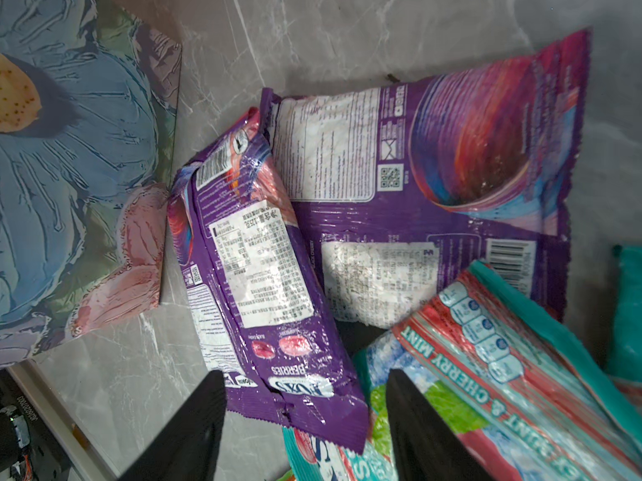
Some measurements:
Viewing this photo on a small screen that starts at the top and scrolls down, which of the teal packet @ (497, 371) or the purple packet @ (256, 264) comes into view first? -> the purple packet
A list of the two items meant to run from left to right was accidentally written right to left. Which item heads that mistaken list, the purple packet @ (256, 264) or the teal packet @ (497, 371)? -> the teal packet
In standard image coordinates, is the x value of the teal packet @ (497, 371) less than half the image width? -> no
